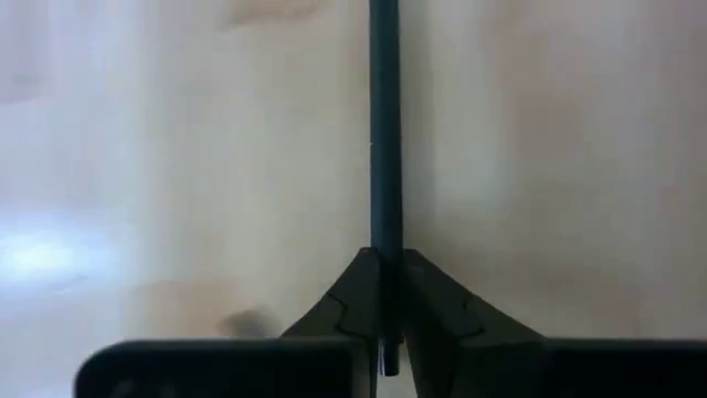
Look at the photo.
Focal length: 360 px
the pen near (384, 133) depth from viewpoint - 10.0 cm
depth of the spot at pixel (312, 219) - 10.1 cm
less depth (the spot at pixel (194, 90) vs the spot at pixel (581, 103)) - the spot at pixel (581, 103)
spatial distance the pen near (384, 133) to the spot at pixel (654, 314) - 8.1 cm
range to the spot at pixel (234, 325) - 10.4 cm
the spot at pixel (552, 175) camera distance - 9.1 cm
